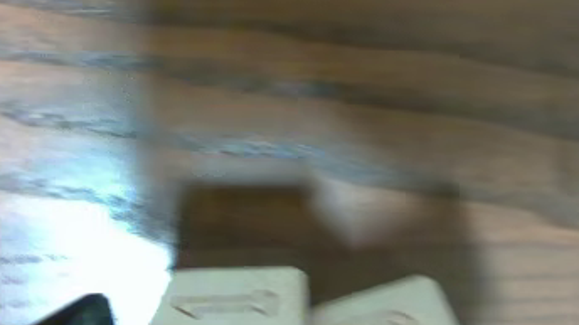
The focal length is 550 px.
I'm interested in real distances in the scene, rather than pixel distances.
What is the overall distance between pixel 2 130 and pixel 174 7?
0.137 ft

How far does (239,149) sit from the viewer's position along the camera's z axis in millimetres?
112

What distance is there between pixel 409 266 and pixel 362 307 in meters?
0.014

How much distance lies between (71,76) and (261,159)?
0.130 feet

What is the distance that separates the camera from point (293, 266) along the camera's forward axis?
0.120 m

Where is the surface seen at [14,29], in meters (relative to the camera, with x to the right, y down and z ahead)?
(-0.051, -0.025, 0.106)

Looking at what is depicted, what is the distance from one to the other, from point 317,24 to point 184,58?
26 millimetres

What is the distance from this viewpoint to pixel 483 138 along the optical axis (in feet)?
0.363

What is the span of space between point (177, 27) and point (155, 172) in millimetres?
30

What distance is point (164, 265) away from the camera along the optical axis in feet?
0.395

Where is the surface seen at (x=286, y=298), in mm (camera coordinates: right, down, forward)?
(0, 26, 108)

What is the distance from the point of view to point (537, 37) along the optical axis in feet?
0.342

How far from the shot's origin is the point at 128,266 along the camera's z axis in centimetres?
12.1

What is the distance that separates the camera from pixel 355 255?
11.9cm

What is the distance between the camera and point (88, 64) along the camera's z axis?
0.108 m

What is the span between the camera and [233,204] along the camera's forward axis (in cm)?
11.6

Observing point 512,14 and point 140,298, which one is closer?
point 512,14

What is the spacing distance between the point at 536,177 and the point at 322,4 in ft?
0.192

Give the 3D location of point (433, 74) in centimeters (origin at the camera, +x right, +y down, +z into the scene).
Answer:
(2.9, -1.8, 10.7)
